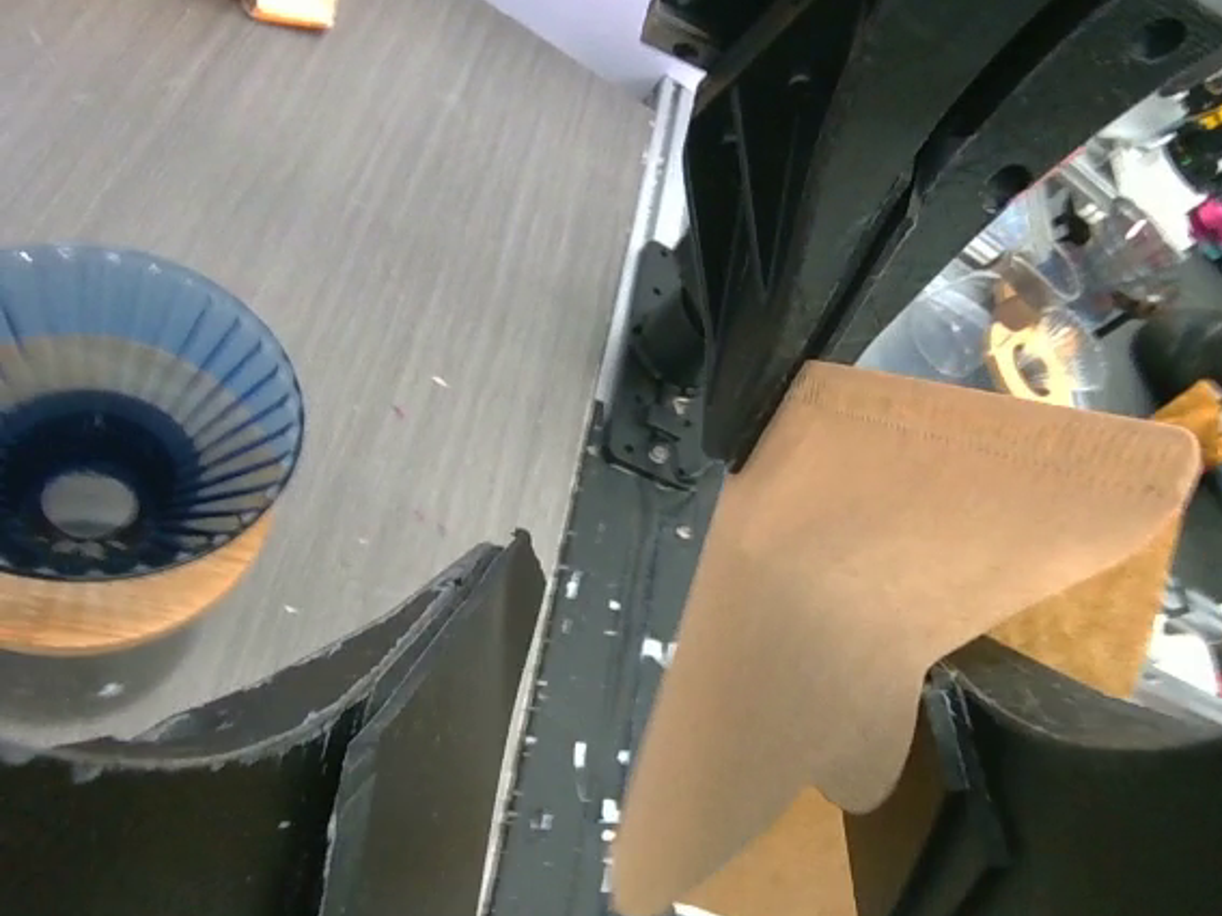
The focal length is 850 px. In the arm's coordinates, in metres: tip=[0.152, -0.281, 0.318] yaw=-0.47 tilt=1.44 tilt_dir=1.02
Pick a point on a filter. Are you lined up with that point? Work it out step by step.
Filter: at (151, 397)
Going straight down, the gripper lands at: (301, 805)
Offset right in the picture: about -0.095 m
Offset up in the picture: about 0.088 m
Picture right, in the arm's axes = (cos(yaw), sin(yaw)) = (cos(-0.47), sin(-0.47)) = (0.892, -0.453)
Picture up, in the arm's axes = (-sin(yaw), cos(yaw)) = (0.453, 0.892)
Move = offset right * picture right + offset up * picture up = -0.095 * (0.892, -0.453) + 0.088 * (0.453, 0.892) = (-0.045, 0.122) m
Goal = tip + move = (0.152, -0.281) + (-0.045, 0.122) = (0.107, -0.159) m
Length of the move = sqrt((-0.045)^2 + 0.122^2) = 0.130 m
Lined up (within 0.02 m)? 0.130 >= 0.02, so no
